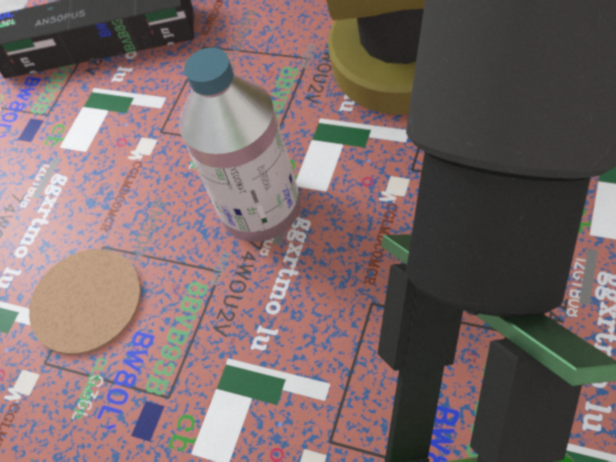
- farthest of the coaster near (84,302) and the bottle near (238,148): coaster
- the box near (82,32) distance to camera (centimeters): 74.1
- pixel (50,388) range from camera (centimeters): 58.4
- closest between pixel (247,89) and pixel (376,25): pixel (247,89)
- line length the box near (82,32) to the bottle near (238,148) (centimeters): 30.1
- closest to lens, pixel (572,274) or pixel (478,451): pixel (478,451)
